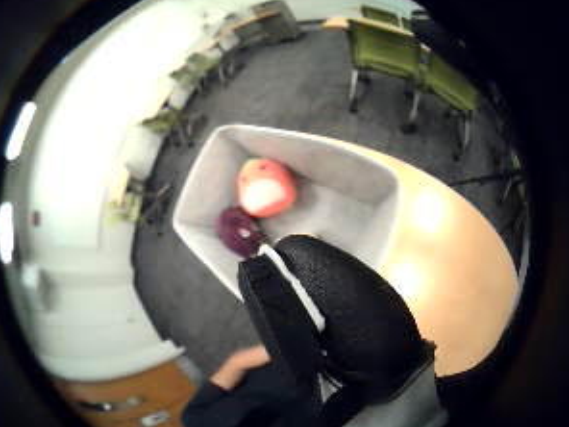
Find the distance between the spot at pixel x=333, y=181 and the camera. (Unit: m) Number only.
0.28

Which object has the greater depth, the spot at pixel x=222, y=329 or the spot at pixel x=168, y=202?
spot at pixel x=168, y=202

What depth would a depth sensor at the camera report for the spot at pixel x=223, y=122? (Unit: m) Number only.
1.62

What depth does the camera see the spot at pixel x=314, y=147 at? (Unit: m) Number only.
0.20

